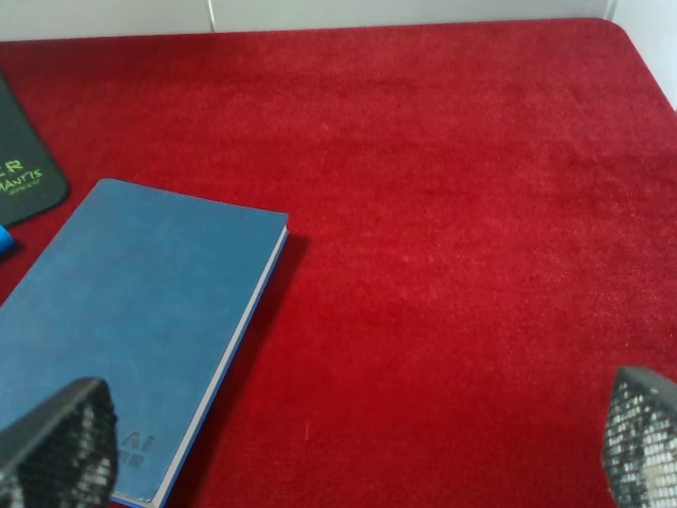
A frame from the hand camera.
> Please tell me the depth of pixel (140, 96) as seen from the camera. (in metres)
0.592 m
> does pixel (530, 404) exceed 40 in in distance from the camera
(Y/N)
N
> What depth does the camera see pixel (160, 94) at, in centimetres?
59.3 cm
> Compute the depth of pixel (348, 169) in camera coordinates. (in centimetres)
52.6 cm
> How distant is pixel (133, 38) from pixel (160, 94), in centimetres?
10.1 cm
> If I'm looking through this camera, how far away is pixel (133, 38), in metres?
0.652 m
